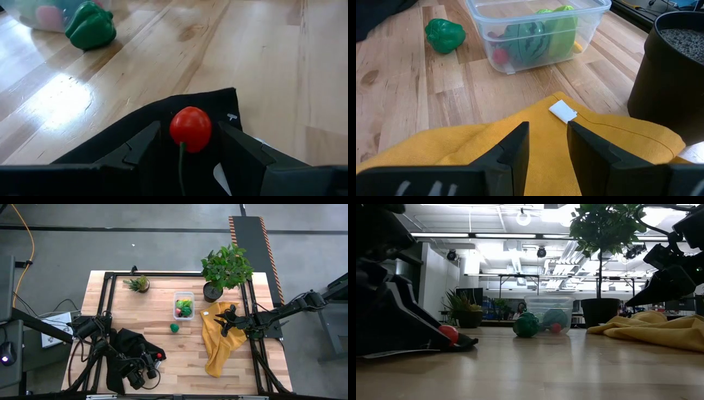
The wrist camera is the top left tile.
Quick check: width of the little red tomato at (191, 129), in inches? 0.9 in
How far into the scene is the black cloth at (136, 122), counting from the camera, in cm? 11.8 cm
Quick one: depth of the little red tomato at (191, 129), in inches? 3.6 in
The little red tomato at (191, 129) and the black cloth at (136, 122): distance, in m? 0.043 m
